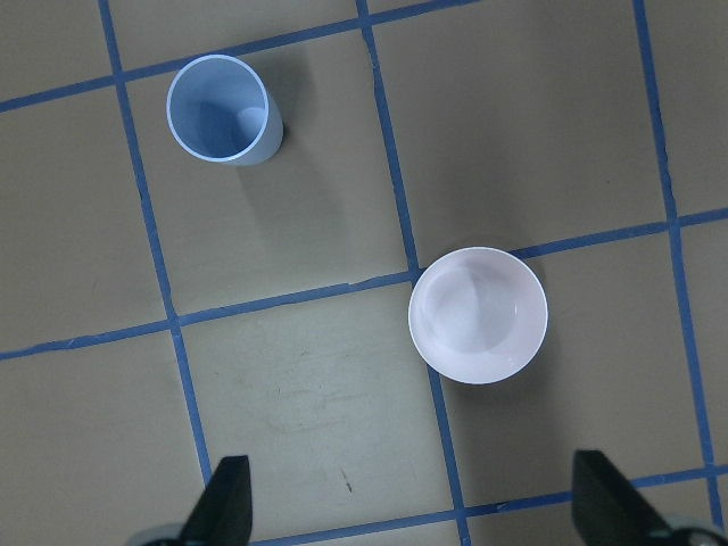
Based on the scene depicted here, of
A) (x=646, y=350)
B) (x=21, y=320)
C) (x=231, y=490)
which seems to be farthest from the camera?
(x=21, y=320)

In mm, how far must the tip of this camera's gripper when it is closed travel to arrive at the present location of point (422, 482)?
384

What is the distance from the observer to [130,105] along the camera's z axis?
0.503 metres

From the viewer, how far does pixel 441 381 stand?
50.4 cm

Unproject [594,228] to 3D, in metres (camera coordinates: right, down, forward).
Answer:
(0.207, -0.041, 0.484)

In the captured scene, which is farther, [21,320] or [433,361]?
[21,320]

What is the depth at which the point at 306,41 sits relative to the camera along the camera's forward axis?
489 mm

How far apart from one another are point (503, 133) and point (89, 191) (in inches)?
15.72

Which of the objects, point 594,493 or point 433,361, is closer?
point 594,493

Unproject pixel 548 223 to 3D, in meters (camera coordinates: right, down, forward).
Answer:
(0.166, -0.045, 0.487)

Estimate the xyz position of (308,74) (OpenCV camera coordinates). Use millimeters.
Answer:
(-56, -184, 491)

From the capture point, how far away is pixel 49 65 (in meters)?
0.503

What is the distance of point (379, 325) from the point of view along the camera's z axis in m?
0.504

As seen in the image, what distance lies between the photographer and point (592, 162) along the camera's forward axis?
1.575ft

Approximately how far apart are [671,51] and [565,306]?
246mm

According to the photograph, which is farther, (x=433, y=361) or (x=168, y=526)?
(x=168, y=526)

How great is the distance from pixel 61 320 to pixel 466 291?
1.308 ft

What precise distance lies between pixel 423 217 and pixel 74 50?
1.214 feet

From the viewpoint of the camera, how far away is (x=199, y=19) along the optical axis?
493 millimetres

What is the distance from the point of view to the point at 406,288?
1.639 feet

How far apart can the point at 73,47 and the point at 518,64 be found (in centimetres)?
42.0

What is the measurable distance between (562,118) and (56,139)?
0.481 metres

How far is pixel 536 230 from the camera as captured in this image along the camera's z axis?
48.8cm

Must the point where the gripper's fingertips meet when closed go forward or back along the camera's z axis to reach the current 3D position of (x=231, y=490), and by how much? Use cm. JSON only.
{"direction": "back", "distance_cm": 3.4}

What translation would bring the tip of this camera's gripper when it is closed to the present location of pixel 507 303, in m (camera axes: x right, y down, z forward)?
(0.117, -0.030, 0.328)

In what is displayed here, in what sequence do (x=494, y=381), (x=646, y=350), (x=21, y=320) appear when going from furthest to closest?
(x=21, y=320), (x=646, y=350), (x=494, y=381)

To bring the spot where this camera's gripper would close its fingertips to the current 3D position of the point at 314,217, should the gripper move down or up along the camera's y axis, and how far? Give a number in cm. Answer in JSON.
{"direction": "up", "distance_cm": 11.0}
